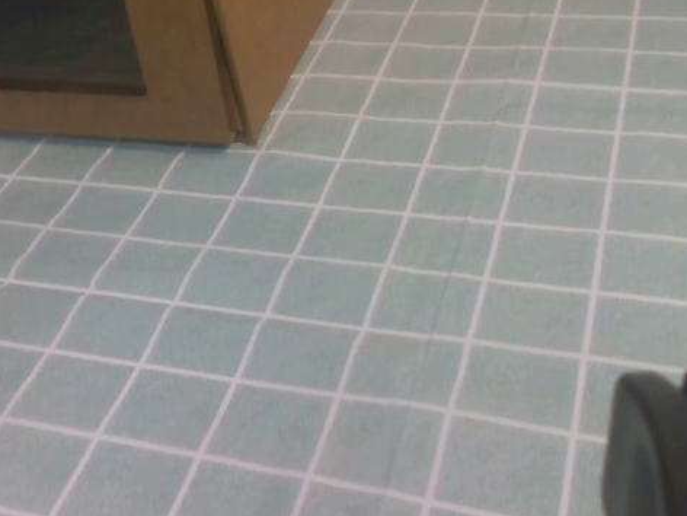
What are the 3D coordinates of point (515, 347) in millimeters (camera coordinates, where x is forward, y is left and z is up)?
(382, -75, -39)

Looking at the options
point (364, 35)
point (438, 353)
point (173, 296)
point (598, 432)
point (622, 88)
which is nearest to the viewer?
point (598, 432)

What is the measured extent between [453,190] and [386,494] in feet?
0.610

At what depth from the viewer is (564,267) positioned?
1.359ft

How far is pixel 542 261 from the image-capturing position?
41.9 centimetres

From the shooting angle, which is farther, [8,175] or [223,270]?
[8,175]

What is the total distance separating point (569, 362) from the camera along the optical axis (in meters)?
0.373

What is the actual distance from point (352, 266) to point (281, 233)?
0.156 ft

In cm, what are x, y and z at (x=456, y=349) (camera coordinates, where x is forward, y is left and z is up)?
(38.6, -5.0, -4.0)

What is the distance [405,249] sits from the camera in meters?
0.438

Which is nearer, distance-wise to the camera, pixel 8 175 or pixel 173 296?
pixel 173 296

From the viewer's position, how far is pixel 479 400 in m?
0.364

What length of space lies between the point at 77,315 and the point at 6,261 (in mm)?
68

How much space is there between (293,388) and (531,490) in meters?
0.110

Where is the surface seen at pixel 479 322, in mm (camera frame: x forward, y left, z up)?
(396, -61, -29)

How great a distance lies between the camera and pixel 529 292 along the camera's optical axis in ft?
1.332

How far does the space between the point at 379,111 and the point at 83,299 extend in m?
0.207

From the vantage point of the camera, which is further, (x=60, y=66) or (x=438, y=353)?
(x=60, y=66)

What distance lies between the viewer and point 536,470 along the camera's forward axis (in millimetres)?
337

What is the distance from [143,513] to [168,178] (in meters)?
0.220

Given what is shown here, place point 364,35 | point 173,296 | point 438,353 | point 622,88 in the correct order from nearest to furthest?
1. point 438,353
2. point 173,296
3. point 622,88
4. point 364,35

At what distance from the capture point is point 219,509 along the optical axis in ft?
1.122

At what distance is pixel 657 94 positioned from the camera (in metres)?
0.506
